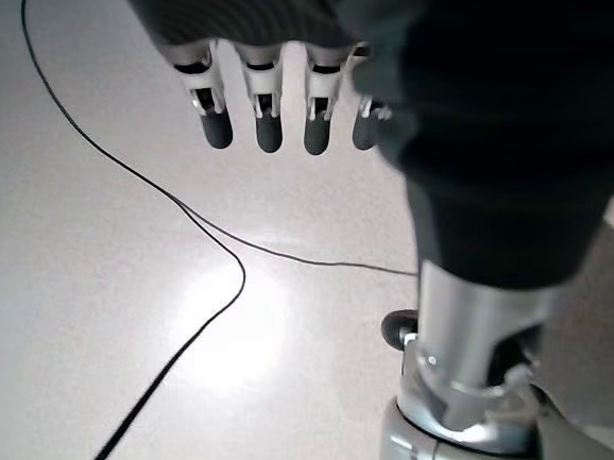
which farther the point at 147,259 or the point at 369,381	The point at 147,259.
the point at 278,321–the point at 369,381 distance	0.176 meters.
distant one of the point at 318,420, the point at 114,170	The point at 114,170.
range to the point at 358,320	0.541 meters.
Euclidean the point at 191,421–the point at 318,420	0.217 meters.
the point at 278,321 observed depth	0.553 meters.
